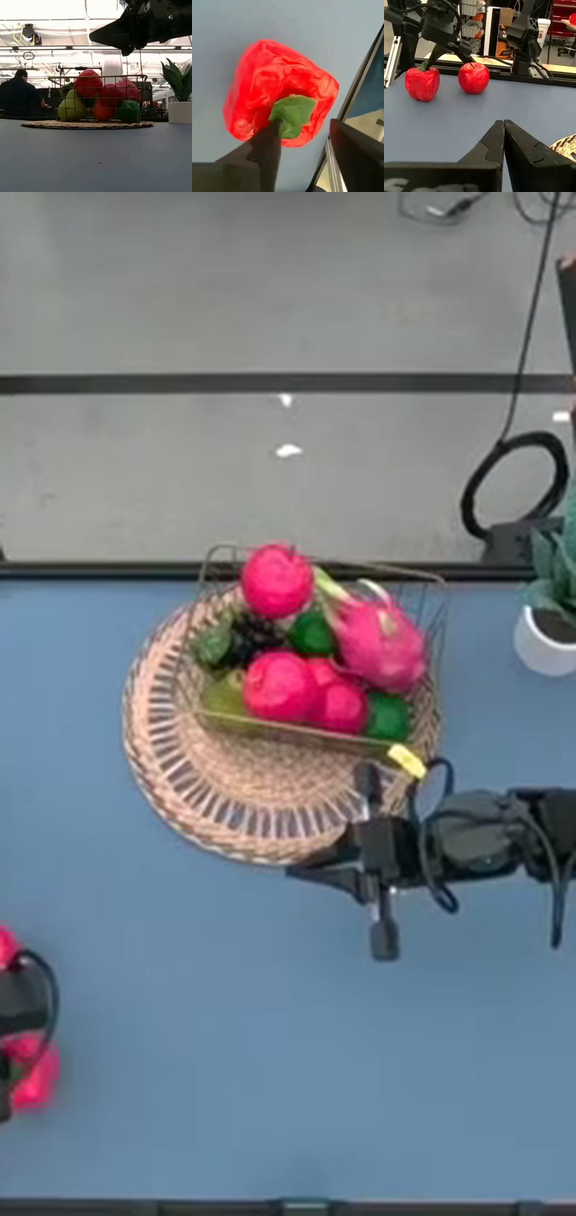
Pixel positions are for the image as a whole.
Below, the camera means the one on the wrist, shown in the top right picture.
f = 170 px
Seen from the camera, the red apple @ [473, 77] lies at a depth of 41.4 centimetres.
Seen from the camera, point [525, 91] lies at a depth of 47.2 centimetres.
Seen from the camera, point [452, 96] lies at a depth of 43.8 centimetres.
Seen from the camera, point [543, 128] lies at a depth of 34.6 centimetres.
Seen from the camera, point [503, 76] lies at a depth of 52.5 centimetres.
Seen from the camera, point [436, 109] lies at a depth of 39.1 centimetres.
